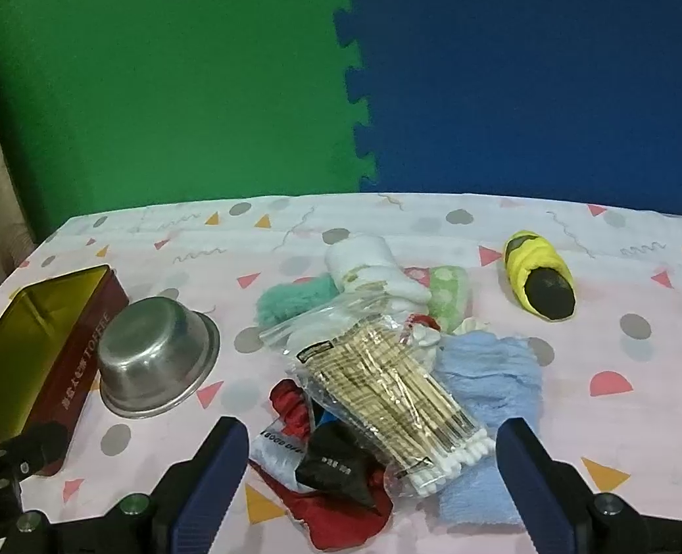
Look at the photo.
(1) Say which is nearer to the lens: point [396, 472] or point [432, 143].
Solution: point [396, 472]
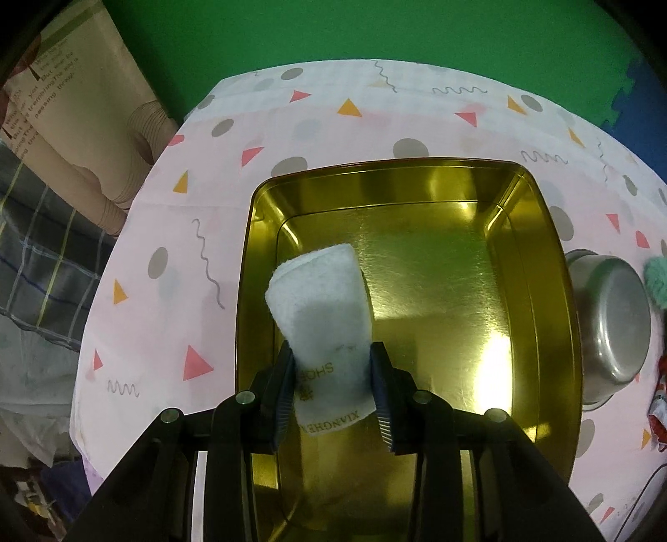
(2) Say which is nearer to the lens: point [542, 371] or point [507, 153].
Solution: point [542, 371]
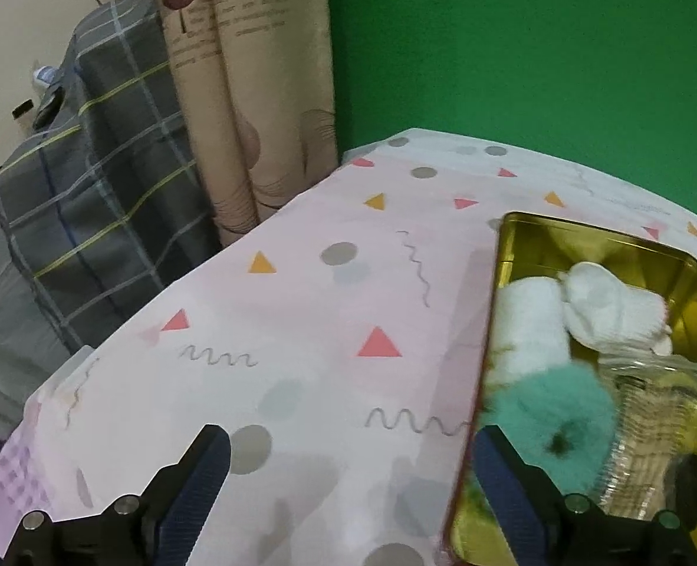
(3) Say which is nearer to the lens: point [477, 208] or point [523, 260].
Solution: point [523, 260]
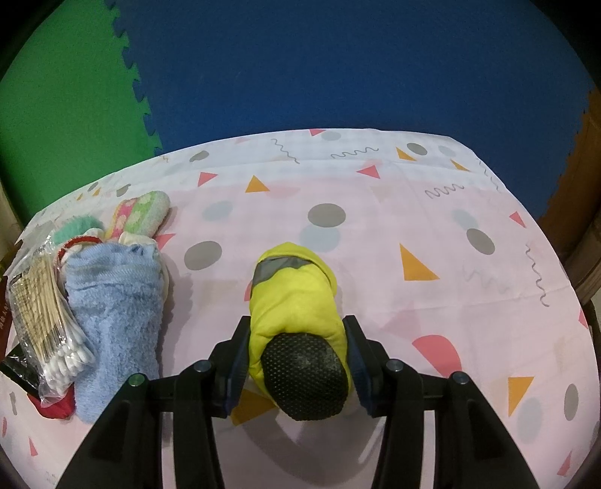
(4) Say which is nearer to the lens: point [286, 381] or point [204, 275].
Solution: point [286, 381]
